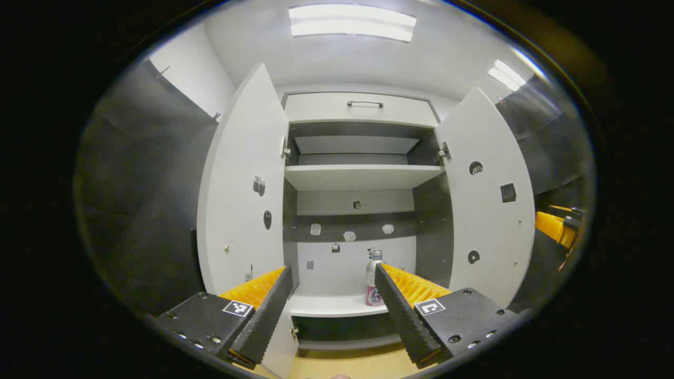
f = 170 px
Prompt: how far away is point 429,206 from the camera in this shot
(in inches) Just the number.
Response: 21.4

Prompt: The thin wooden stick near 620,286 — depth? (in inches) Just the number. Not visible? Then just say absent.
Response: absent

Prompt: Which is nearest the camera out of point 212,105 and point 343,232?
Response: point 343,232

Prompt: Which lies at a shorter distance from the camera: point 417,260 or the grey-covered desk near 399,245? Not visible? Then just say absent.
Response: absent

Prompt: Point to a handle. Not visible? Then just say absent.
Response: 365,103

